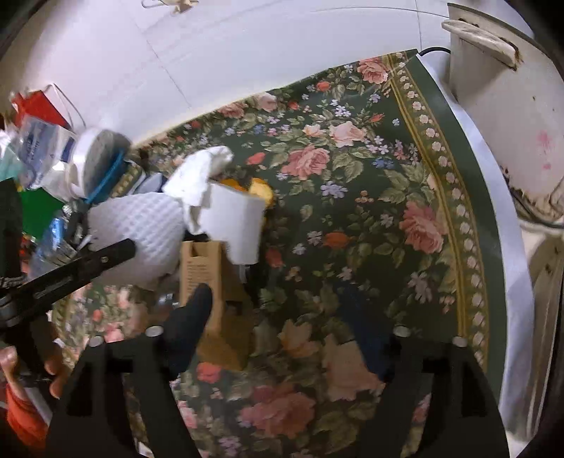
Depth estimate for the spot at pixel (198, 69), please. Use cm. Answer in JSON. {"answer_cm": 28.1}
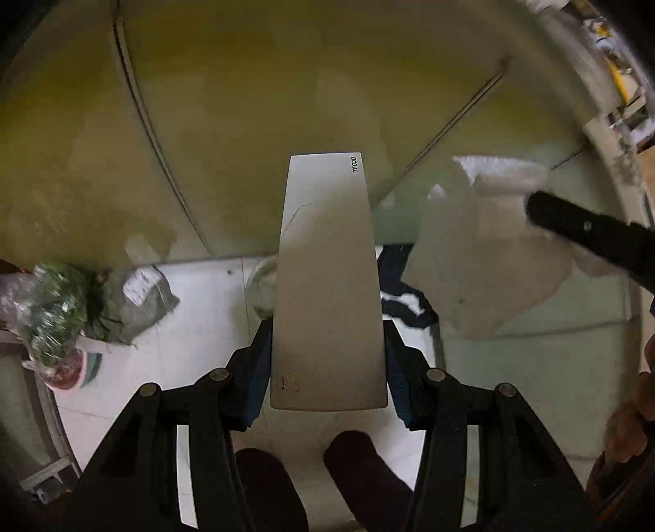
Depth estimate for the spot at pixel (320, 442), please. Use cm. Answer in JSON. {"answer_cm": 62.9}
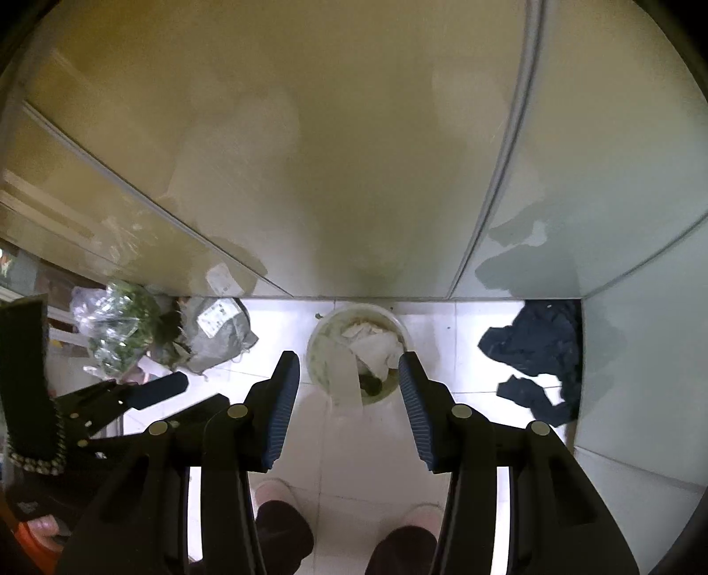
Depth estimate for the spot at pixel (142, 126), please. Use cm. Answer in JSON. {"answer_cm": 11.4}
